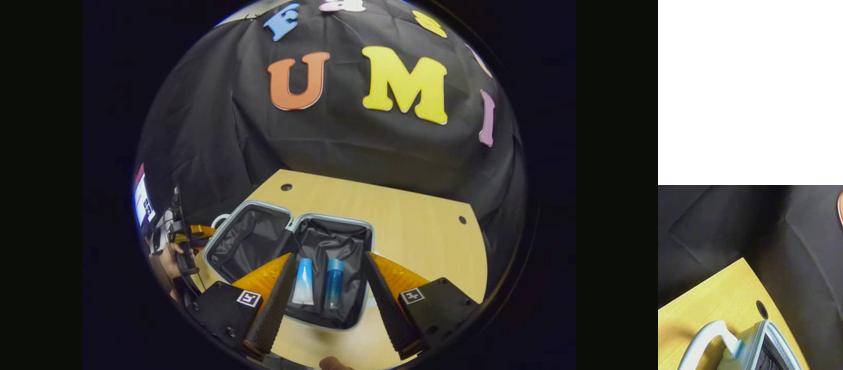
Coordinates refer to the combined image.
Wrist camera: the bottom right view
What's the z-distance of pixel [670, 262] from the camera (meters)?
Roughly 0.571 m
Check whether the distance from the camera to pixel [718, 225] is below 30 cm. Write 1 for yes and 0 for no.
0
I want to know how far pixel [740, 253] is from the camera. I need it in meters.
Roughly 0.575 m
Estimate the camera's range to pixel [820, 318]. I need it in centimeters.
Roughly 58.3 cm
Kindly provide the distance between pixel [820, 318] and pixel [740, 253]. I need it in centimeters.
Roughly 32.4 cm
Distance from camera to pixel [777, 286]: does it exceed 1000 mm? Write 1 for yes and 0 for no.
0
